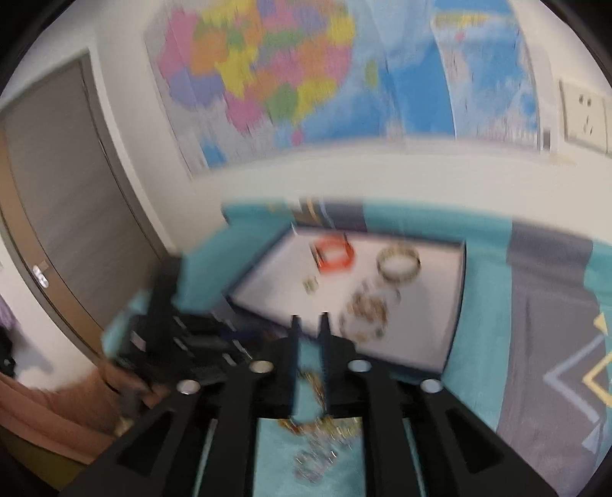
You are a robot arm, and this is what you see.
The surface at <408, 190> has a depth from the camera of 34.0 centimetres.
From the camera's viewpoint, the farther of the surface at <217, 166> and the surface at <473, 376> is the surface at <217, 166>.
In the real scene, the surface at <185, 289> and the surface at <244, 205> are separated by 27.3 centimetres, point to point.
